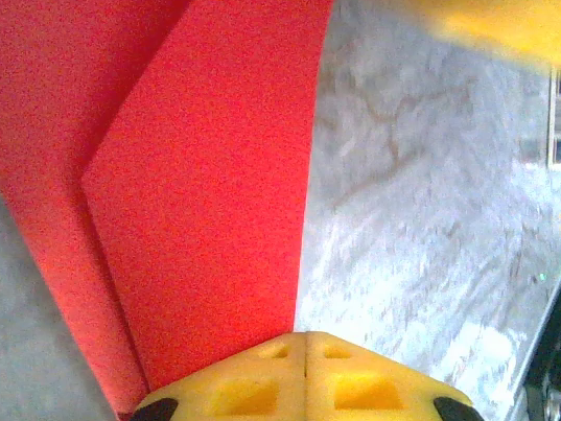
Prompt: Let me know the depth of the point at column 422, row 274.
A) 28cm
B) 54cm
C) 14cm
D) 7cm
Response: C

Prompt: Along the camera's optical axis, how much farther is the point at column 327, row 329 than the point at column 390, row 389?
A) 7cm
B) 4cm
Response: B

Prompt: Using depth, how far is the point at column 491, row 21 from the point at column 476, row 76?
A) 2cm
B) 6cm
C) 10cm
D) 3cm
Response: C

Prompt: What's the depth to the point at column 178, row 399?
A) 3cm
B) 6cm
Response: B

Prompt: What's the depth of the point at column 265, row 173 in this frame?
A) 8cm
B) 17cm
C) 25cm
D) 12cm
Response: A

Prompt: Can you tell how far the point at column 476, row 76 is from the camera?
A) 15cm
B) 8cm
C) 52cm
D) 28cm
Response: A

